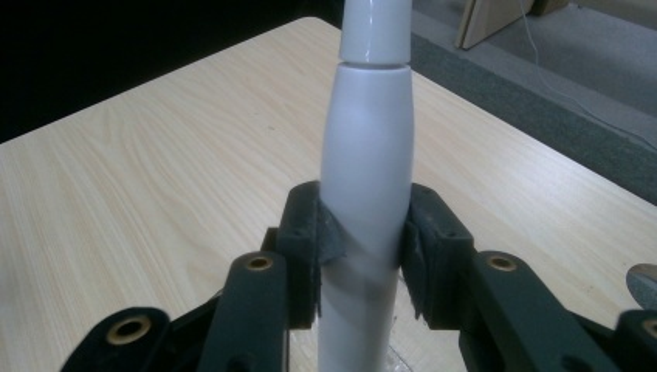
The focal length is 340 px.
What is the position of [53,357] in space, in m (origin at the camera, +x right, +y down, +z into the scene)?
(-0.199, 0.125, 0.243)

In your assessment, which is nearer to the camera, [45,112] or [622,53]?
[45,112]

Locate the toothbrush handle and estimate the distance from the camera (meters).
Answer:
(368, 203), 0.084 meters

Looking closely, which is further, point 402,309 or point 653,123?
point 653,123

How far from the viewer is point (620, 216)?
0.31m

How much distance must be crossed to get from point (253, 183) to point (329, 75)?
0.19 m

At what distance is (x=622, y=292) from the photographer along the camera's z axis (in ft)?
0.87

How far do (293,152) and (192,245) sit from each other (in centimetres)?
13.6

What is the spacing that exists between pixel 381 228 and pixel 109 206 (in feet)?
1.07

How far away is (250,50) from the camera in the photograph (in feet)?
1.58

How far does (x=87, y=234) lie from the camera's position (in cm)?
30.4

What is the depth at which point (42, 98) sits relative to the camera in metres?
0.46

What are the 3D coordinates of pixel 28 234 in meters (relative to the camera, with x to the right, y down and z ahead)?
(-0.273, 0.045, 0.305)

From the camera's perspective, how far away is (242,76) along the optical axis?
44.3cm

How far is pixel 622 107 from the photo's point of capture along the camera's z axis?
129.7 centimetres

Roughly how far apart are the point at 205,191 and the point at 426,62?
141.0cm

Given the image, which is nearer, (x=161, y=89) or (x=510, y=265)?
(x=510, y=265)

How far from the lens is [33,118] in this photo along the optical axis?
0.46 m
